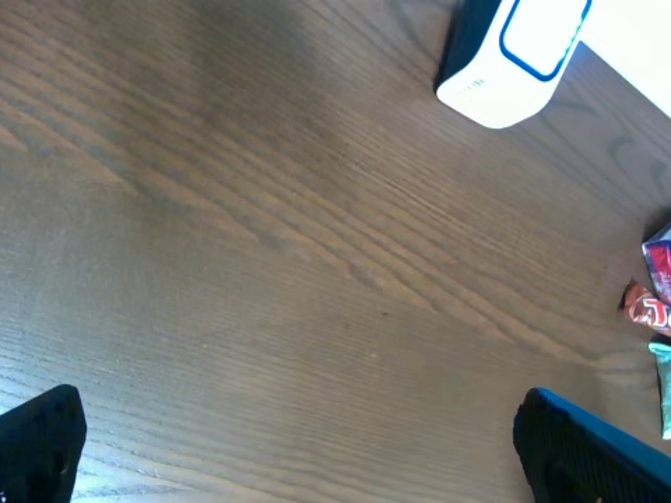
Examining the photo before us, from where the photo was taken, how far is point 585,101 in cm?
52.4

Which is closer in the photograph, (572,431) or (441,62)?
(572,431)

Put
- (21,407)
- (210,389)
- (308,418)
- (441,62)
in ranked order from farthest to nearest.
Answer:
(441,62) → (308,418) → (210,389) → (21,407)

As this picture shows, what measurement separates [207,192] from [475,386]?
30.5 cm

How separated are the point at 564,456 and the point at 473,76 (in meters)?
0.355

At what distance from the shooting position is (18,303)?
256mm

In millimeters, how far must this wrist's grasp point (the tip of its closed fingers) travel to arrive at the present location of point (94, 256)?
236

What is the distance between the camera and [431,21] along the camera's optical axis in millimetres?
416

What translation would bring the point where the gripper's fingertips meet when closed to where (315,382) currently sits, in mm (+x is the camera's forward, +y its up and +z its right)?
(261, -68, -8)

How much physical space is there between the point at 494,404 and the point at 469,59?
316 mm

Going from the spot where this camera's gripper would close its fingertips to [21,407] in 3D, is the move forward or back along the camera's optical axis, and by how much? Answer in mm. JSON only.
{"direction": "back", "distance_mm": 18}

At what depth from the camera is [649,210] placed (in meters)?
0.581

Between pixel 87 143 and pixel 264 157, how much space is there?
121mm

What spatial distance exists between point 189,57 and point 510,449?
456 mm

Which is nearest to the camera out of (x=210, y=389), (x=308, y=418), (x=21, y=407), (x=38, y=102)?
(x=21, y=407)

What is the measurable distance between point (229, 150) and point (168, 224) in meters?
0.070

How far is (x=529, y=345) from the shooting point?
47.5 centimetres

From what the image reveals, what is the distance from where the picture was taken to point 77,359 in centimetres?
27.2

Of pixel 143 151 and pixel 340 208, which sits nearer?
pixel 143 151

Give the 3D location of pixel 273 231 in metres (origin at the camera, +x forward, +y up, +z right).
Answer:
(0.339, 0.015, -0.047)

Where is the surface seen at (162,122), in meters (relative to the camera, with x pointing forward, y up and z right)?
(0.300, 0.088, -0.118)

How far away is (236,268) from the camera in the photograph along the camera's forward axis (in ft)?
1.066

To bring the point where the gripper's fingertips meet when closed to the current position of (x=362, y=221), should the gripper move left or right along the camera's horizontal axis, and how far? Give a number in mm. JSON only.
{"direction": "right", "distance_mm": 31}

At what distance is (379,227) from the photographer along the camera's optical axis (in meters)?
0.387

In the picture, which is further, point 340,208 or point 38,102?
point 340,208

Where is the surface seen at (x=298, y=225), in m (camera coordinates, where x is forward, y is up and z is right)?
(0.349, 0.020, -0.029)

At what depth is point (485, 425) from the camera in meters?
0.445
